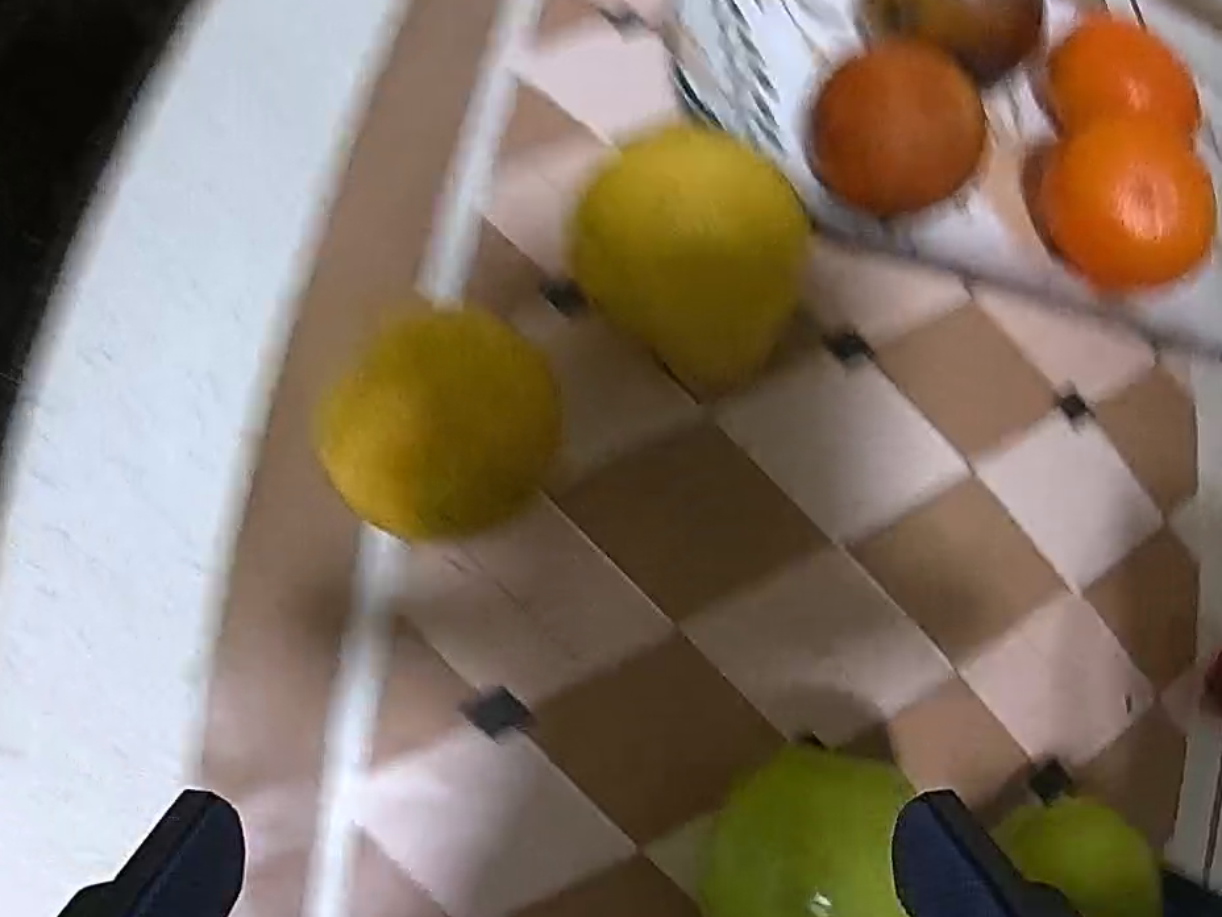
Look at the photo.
### How broad is the lemon near (437, 436)? Reply in plain English.
I'd say 0.048 meters.

### For this image, determine the depth of the green apple near (803, 912). Reply in plain English.
0.152 meters, roughly.

### What is the distance between the camera and the lemon near (437, 436)? Reply in plain English.
The depth is 0.162 meters.

### how far apart the green apple near (803, 912) and the lemon near (437, 436)
Reply in plain English.
They're about 0.124 meters apart.

